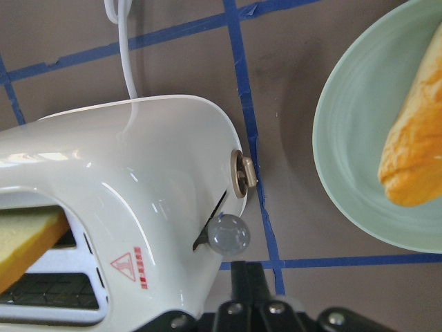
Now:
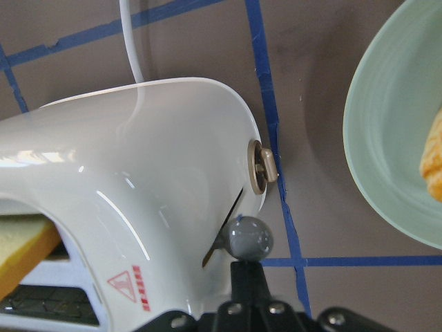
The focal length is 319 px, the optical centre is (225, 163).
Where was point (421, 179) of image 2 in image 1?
[380, 185]
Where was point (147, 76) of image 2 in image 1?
[140, 93]
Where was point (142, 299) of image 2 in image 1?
[141, 277]
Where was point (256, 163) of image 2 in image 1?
[238, 170]
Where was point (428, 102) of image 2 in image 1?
[383, 118]
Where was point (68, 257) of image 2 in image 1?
[74, 244]
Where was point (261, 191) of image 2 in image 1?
[242, 194]
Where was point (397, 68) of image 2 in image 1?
[356, 89]
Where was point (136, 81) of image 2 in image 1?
[130, 97]
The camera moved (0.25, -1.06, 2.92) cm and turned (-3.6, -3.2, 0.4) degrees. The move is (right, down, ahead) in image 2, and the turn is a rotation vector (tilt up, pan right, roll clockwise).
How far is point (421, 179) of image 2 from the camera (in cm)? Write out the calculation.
Same point in image 1: (380, 185)
Lens distortion: small
Corrected for the turn = (380, 185) rotated by (3.6, 3.2, -0.4) degrees = (402, 164)
Shift in x = 402 - 421 = -19 px
Pixels from centre = 402 - 225 = 177 px
Depth = (focal length * move right - pixels from centre * move ahead) / shift = (319 * 0.25 - 177 * 2.92) / (-19) = (79.75 - 516.84) / (-19) = -437.09 / (-19) = 23.0 cm
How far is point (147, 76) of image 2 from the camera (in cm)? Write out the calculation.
Same point in image 1: (140, 93)
Lens distortion: small
Corrected for the turn = (140, 93) rotated by (3.6, 3.2, -0.4) degrees = (157, 73)
Shift in x = 157 - 147 = 10 px
Pixels from centre = 157 - 225 = -68 px
Depth = (focal length * move right - pixels from centre * move ahead) / shift = (319 * 0.25 - (-68) * 2.92) / 10 = (79.75 - (-198.56)) / 10 = 278.31 / 10 = 27.8 cm
